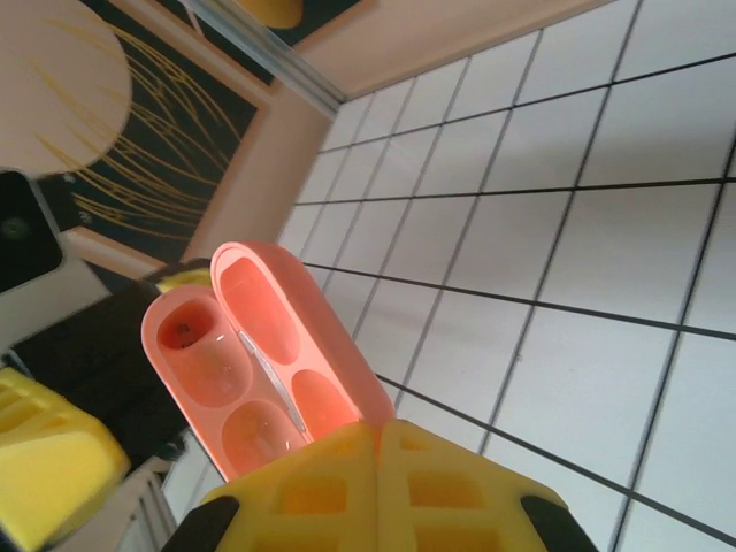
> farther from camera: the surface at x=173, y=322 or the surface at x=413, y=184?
The surface at x=413, y=184
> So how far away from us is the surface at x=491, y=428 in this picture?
Approximately 33.2 cm
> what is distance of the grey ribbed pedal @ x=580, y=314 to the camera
I don't see the grey ribbed pedal anywhere in the frame.
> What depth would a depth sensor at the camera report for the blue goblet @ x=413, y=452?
I can't find the blue goblet in this picture.
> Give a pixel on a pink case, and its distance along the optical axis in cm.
x=259, y=357, 11.2 cm
